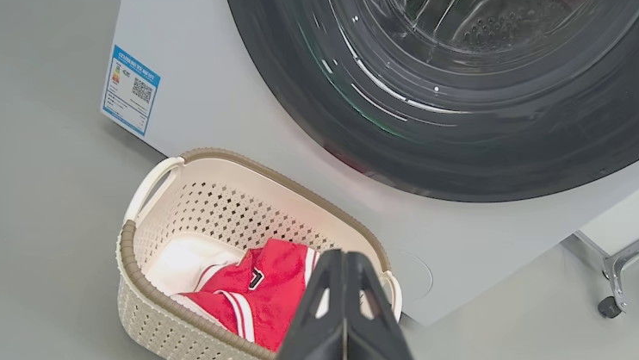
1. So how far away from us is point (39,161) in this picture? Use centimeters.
Roughly 49 cm from the viewpoint.
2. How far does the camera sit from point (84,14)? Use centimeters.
It's 68 cm away.
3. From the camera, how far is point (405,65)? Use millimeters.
447 mm from the camera.
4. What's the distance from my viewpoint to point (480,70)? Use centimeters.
Roughly 44 cm from the viewpoint.
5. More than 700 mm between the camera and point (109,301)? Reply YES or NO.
NO
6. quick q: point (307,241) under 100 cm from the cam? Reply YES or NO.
YES
